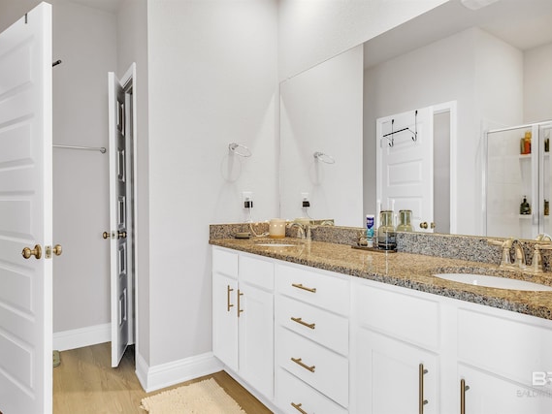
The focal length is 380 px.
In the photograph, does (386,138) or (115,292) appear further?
(115,292)

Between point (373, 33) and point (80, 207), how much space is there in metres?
2.45

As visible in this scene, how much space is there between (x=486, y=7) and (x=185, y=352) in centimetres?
249

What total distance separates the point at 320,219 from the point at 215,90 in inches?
44.4

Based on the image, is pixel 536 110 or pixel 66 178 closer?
pixel 536 110

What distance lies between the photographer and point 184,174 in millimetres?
2450

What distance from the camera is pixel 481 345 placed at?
1.04 meters

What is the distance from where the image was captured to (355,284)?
1.45 m

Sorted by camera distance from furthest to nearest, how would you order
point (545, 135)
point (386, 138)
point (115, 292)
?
point (115, 292) → point (386, 138) → point (545, 135)

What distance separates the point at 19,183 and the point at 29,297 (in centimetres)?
54

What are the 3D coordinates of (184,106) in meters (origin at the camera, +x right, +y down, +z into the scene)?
(-0.58, -0.65, 2.45)

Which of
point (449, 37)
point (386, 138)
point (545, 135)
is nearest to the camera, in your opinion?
point (545, 135)

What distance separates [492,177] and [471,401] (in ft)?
3.07

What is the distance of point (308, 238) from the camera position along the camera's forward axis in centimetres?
252

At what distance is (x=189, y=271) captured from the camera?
2473 millimetres

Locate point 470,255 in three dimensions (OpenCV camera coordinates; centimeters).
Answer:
(85, 21, 164)

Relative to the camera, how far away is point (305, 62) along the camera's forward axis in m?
2.65

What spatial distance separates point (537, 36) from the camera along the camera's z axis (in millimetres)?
1453

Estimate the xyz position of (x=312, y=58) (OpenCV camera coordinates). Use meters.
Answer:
(0.25, -1.02, 2.59)

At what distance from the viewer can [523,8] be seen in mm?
1499

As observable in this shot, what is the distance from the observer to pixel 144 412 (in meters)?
2.09

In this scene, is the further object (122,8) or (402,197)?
(122,8)

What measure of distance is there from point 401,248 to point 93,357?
2.34 meters
